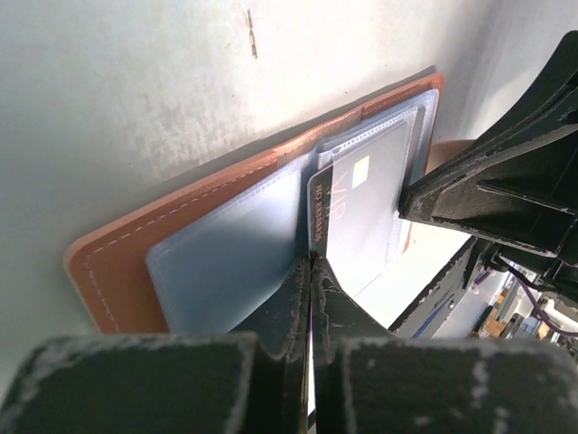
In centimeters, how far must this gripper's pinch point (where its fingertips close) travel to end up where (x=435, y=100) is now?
9.4

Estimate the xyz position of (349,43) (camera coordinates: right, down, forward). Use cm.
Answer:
(1.9, -5.4, 12.0)

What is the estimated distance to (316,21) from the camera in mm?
106

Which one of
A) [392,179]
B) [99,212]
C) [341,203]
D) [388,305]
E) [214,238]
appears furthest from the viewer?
[388,305]

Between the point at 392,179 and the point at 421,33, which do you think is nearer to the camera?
the point at 421,33

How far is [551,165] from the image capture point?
0.175 meters

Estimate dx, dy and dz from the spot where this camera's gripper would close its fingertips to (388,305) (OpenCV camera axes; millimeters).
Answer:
(64, 46, 129)

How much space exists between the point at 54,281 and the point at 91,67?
0.045 metres

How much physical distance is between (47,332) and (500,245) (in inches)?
19.06

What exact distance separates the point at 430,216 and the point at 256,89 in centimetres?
11.5

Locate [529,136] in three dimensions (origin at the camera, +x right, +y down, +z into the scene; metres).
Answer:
(0.107, -0.035, 0.164)

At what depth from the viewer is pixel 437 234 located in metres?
0.290

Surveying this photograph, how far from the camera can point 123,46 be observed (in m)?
0.074

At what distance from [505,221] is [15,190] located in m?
0.195

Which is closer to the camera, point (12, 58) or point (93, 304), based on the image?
point (12, 58)

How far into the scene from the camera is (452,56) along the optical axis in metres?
0.176

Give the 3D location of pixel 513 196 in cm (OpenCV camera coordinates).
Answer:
(10.7, -1.0, 17.6)

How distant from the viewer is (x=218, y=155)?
0.335ft

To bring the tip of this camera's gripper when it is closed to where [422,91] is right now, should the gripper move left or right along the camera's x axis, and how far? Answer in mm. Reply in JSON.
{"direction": "right", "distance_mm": 49}

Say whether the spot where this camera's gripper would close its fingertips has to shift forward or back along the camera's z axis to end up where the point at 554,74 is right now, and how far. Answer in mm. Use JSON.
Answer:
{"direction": "forward", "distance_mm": 29}

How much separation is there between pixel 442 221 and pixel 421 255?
0.106 meters

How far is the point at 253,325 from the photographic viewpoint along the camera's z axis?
0.084 m

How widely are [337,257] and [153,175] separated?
0.303 ft

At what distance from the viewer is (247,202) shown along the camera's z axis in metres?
0.110

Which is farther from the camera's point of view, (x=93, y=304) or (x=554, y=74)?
(x=554, y=74)

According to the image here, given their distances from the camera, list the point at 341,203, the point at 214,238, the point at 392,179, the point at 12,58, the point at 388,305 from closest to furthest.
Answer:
the point at 12,58
the point at 214,238
the point at 341,203
the point at 392,179
the point at 388,305

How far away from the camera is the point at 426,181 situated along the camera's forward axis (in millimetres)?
177
